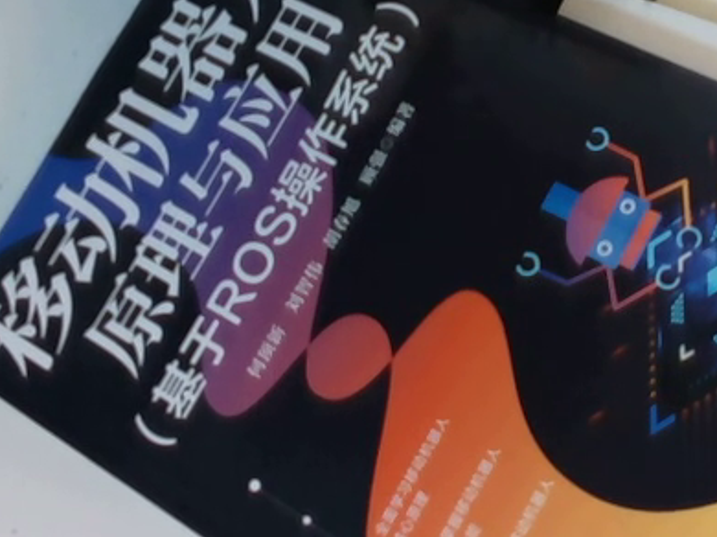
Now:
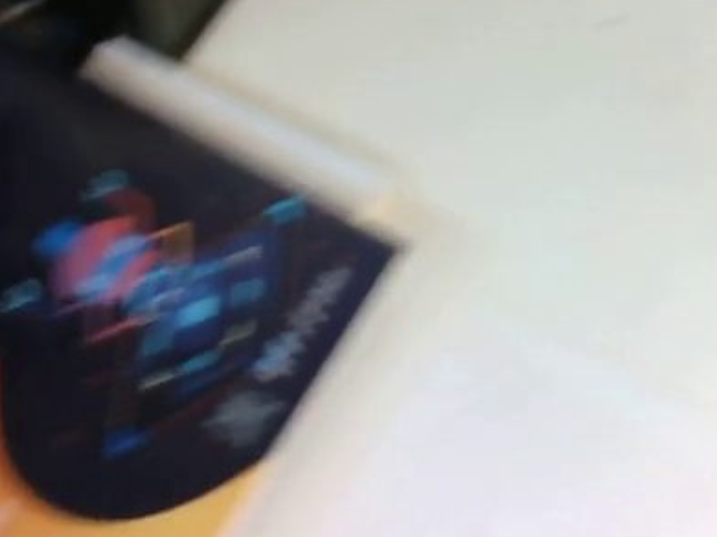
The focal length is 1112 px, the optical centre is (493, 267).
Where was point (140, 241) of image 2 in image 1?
[641, 202]
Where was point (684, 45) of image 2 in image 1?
out of view
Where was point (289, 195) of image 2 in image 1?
out of view
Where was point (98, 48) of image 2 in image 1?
out of view
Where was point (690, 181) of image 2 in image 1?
out of view
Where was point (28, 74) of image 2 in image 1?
[513, 23]
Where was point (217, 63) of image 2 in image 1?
out of view
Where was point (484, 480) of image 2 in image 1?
out of view
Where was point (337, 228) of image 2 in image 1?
out of view
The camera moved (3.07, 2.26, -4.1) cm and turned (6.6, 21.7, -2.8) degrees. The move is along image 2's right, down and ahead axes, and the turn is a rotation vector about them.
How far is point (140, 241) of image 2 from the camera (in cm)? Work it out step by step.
Match in image 1: (641, 202)
Lens distortion: small
Corrected for the turn = (641, 202) rotated by (-6.6, -21.7, 2.8) degrees = (213, 329)
Disparity in y = 329 − 241 = 88 px
Pixels from centre = 329 − 267 = 62 px
Depth = (focal length × move down − pixels from centre × move ahead) / disparity = (1112 × 2.26 − 62 × (-4.1)) / 88 = (2513.12 − (-254.2)) / 88 = 2767.32 / 88 = 31.4 cm
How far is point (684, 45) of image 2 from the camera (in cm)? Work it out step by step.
Match in image 1: out of view, so can't triangulate
Estimated depth ≈ 40.1 cm
